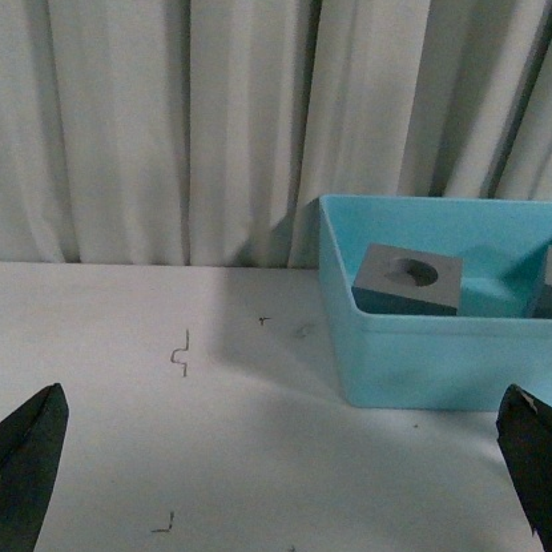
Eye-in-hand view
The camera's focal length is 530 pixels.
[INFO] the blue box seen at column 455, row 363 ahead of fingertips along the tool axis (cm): 25
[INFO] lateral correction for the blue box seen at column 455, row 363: right
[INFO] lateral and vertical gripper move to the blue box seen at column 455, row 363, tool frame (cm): 18 to the right, 20 down
